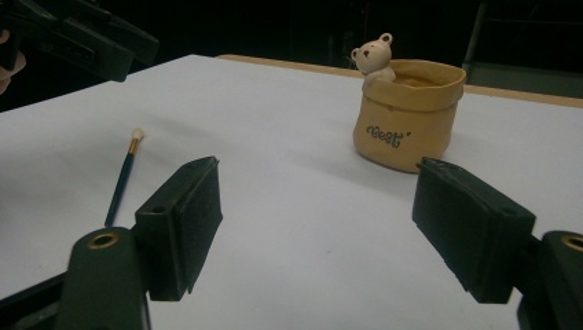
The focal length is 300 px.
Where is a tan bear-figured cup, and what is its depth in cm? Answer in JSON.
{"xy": [410, 105], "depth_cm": 22.2}
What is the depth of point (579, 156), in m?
0.26
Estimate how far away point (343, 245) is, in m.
0.20
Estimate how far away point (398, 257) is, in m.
0.19
